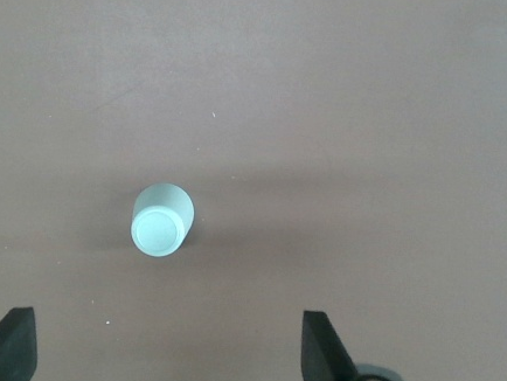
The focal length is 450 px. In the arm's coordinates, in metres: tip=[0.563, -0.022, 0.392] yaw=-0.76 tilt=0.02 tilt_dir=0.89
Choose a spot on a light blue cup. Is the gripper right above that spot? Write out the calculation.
Light blue cup: pixel (162, 208)
Where the gripper would land: (192, 175)
Offset right in the image ≈ -0.030 m
Offset up in the image ≈ -0.023 m
Image right, in the arm's axes = (cos(yaw), sin(yaw)) = (cos(-0.76), sin(-0.76)) = (0.725, -0.689)
Image up, in the arm's axes = (-sin(yaw), cos(yaw)) = (0.689, 0.725)
Move = offset right · image right + offset up · image up = -0.030 · (0.725, -0.689) + (-0.023) · (0.689, 0.725) = (-0.038, 0.004) m
Target = tip + move = (0.563, -0.022) + (-0.038, 0.004) = (0.525, -0.018) m
Length of the move = √((-0.038)² + 0.004²) = 0.038 m
Lined up (within 0.02 m)? 0.038 ≥ 0.02, so no
